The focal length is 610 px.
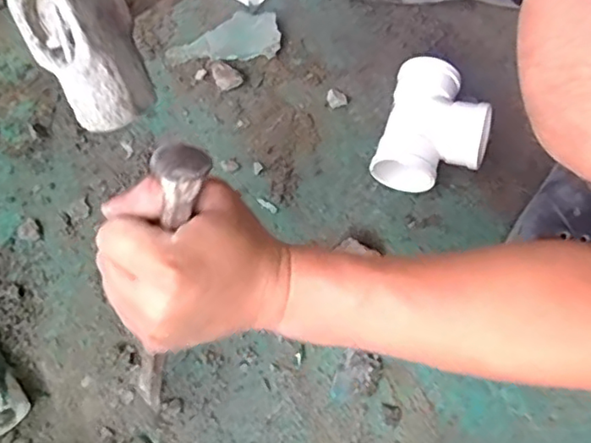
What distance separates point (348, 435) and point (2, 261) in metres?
0.325

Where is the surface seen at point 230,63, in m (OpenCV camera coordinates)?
(-0.064, -0.154, 0.594)

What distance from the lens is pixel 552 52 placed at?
190 millimetres

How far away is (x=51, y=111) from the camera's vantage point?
1.874ft

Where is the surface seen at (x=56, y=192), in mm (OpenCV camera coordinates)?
(-214, -26, 545)

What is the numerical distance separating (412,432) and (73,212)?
34.0 cm

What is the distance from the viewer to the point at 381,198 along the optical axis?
21.52 inches

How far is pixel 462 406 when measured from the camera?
48.0cm

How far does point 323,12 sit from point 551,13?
0.464 meters

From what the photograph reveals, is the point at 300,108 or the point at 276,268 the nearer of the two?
the point at 276,268

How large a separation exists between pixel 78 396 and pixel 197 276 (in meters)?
0.249

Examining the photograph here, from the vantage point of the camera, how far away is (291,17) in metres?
0.616

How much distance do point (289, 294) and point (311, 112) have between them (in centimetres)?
27.7

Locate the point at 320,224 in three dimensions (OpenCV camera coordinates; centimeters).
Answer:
(2.2, 0.3, 53.9)

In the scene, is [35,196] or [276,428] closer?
[276,428]

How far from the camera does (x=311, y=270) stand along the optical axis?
13.52 inches

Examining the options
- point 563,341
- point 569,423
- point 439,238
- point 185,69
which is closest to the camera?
point 563,341

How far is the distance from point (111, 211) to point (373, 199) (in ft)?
0.907

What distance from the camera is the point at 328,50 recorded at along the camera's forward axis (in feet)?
1.979

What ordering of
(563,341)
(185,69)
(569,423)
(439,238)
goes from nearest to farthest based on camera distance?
(563,341)
(569,423)
(439,238)
(185,69)

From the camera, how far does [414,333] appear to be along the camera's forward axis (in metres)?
0.343

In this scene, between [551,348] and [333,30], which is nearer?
[551,348]

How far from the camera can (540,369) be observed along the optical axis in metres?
0.325
